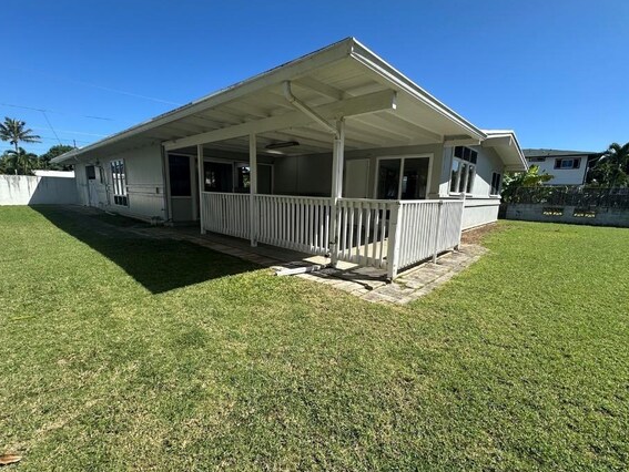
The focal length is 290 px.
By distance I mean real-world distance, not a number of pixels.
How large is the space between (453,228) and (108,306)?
6.33 meters

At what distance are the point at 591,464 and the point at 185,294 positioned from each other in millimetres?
3830

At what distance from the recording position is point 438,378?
7.21 feet

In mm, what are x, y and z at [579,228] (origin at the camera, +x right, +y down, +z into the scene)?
(11417, -303, 12850)

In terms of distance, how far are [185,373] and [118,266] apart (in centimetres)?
364

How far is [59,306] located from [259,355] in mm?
2560

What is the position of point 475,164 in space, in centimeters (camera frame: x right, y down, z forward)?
(577, -256, 1073)

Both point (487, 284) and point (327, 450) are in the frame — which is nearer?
point (327, 450)

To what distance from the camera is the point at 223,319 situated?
3.06 m

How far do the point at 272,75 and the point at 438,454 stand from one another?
13.4ft

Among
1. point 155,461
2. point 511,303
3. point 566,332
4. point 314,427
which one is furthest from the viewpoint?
point 511,303

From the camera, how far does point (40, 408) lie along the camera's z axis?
176 centimetres

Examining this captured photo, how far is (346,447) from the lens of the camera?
1.58 m

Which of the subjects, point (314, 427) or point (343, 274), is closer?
point (314, 427)

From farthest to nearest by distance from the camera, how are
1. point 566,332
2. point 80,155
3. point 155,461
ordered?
point 80,155 → point 566,332 → point 155,461

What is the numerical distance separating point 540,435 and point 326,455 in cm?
126

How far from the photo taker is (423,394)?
201 cm

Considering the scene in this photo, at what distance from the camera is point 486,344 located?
2.73m

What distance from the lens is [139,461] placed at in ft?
4.70

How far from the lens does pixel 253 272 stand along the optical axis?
475 centimetres

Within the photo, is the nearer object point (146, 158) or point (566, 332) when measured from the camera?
point (566, 332)

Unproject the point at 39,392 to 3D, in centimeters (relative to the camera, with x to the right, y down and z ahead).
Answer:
(-183, 104, 189)

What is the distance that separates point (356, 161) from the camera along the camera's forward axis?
32.3ft
